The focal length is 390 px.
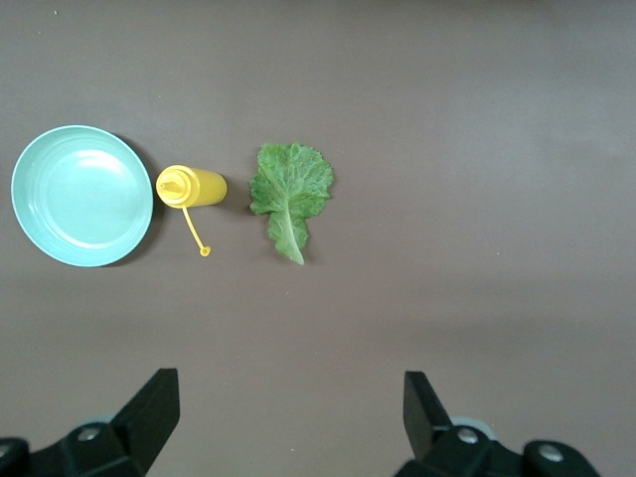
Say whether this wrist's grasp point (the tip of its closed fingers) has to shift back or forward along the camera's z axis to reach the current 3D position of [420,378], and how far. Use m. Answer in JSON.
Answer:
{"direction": "back", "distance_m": 0.024}

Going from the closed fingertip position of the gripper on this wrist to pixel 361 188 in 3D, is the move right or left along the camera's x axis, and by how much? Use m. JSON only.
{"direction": "right", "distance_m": 0.070}

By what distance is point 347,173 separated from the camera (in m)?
0.559

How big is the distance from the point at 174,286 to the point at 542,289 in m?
0.560

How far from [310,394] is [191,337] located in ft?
0.677

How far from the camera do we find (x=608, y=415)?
2.006 ft

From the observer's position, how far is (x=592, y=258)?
0.576 metres

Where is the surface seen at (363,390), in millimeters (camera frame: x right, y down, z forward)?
(67, 236, 605)

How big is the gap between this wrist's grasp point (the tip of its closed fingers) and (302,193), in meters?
0.401

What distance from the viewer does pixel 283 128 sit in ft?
1.806

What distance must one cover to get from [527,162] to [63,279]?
715 mm

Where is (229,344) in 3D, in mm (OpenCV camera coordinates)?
(-141, 161, 594)

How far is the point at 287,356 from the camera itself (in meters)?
0.597

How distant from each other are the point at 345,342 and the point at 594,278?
1.288 ft

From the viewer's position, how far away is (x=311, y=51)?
53.6cm

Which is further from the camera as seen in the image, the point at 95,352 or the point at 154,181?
the point at 95,352

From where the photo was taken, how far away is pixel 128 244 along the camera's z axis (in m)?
0.555

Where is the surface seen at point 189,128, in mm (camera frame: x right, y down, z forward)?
(-188, -160, 550)

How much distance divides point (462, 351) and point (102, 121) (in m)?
0.637

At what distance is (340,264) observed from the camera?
578 millimetres

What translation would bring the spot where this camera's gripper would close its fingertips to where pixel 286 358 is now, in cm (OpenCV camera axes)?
(-4.2, 12.4, 43.4)

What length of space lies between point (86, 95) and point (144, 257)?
24.5 centimetres

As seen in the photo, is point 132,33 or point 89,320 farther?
point 89,320

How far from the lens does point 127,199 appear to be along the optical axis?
1.828 ft
